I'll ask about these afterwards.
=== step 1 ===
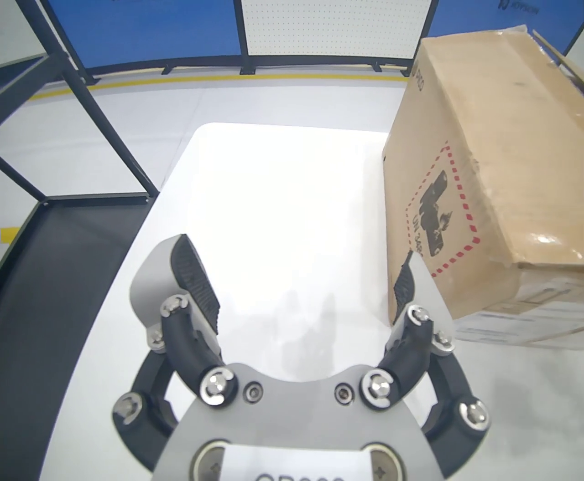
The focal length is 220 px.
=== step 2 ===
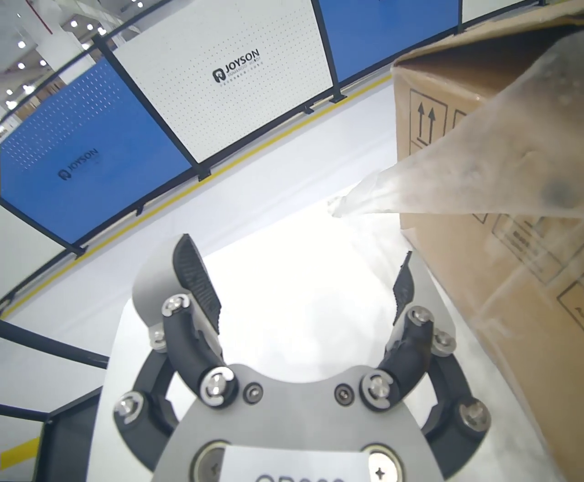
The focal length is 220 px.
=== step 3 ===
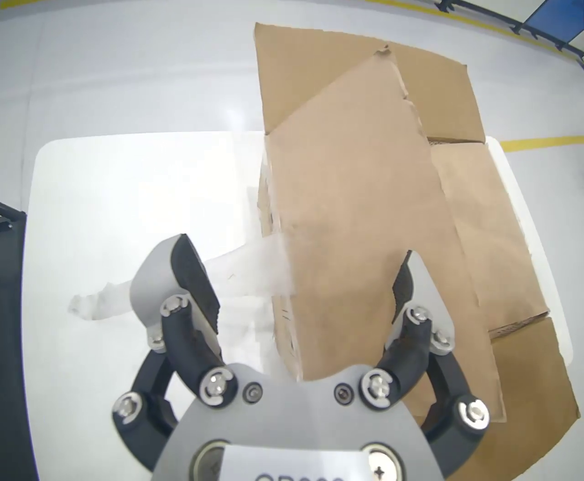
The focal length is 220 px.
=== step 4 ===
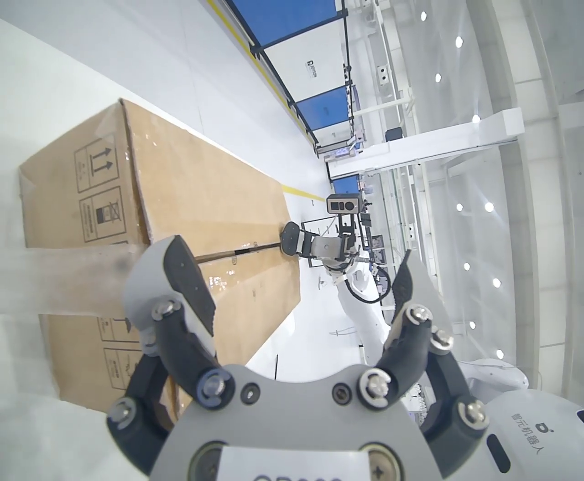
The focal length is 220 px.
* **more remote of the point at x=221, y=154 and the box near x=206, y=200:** the point at x=221, y=154
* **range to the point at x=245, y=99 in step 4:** 219cm
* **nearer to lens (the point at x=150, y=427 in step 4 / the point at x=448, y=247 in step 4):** the point at x=150, y=427 in step 4
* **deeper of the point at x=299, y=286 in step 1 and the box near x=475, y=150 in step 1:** the point at x=299, y=286 in step 1
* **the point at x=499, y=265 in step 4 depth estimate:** 567cm
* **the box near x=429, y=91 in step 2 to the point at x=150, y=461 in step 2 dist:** 18cm
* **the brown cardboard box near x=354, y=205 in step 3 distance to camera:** 17cm
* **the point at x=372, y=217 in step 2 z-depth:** 27cm
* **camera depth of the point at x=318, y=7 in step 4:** 212cm
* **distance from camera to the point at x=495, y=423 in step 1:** 18cm
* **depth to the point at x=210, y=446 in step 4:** 5cm
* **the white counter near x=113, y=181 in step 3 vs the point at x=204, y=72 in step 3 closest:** the white counter near x=113, y=181 in step 3
